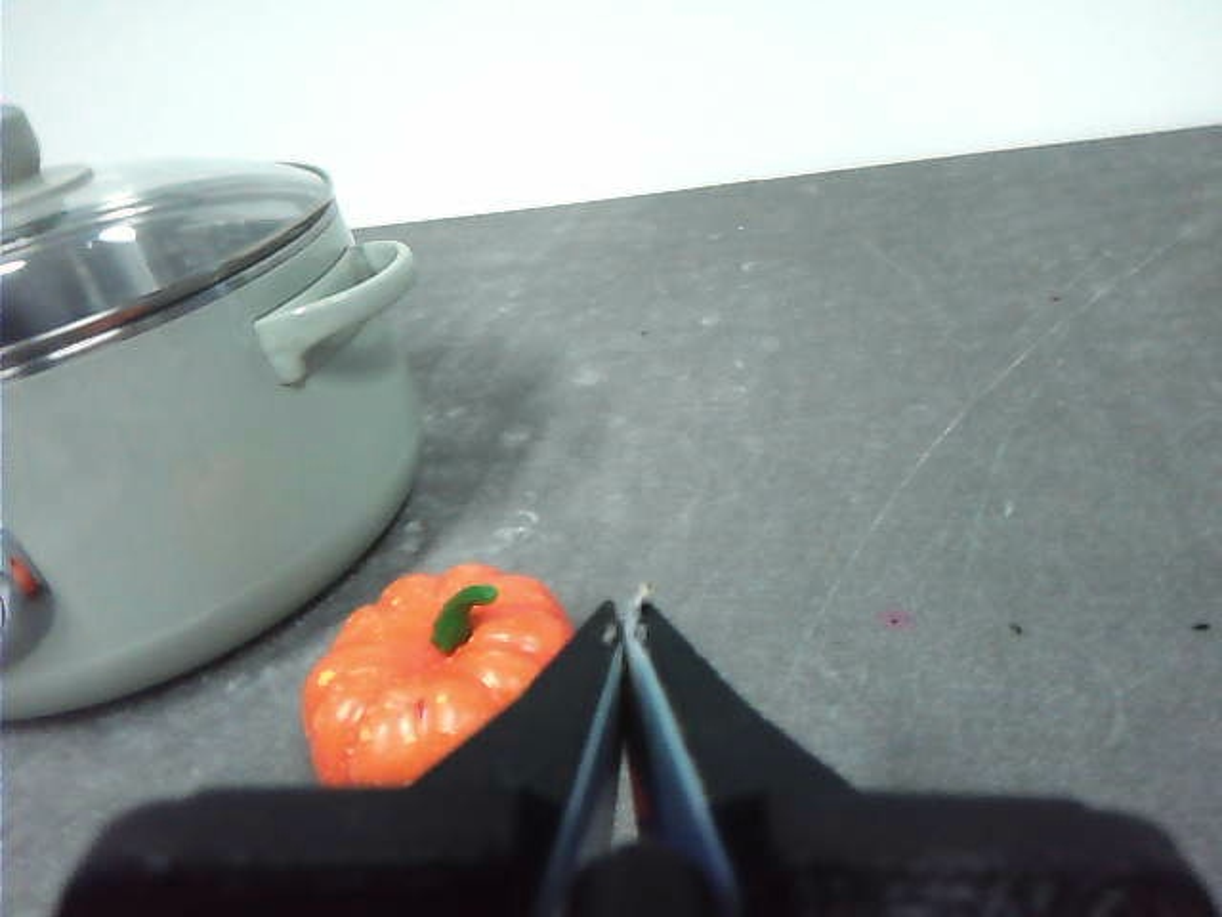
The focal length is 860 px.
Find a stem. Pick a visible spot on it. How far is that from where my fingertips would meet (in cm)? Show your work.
Where the fingertips would meet: pixel (625, 621), depth ≈ 13.4 cm
Stem: pixel (451, 629), depth ≈ 24.0 cm
Forward = object depth - fingertip depth = 24.0 - 13.4 = 10.6 cm
Right of the fingertips ≈ -4.9 cm
Down from the fingertips ≈ 2.3 cm
Distance = √(forward² + right² + down²) = √(10.6² + (-4.9)² + 2.3²) = 11.9 cm
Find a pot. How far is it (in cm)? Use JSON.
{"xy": [214, 409], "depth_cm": 28.0}
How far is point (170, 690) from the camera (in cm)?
32.0
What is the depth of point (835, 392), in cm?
41.8
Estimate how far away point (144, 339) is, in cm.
26.1
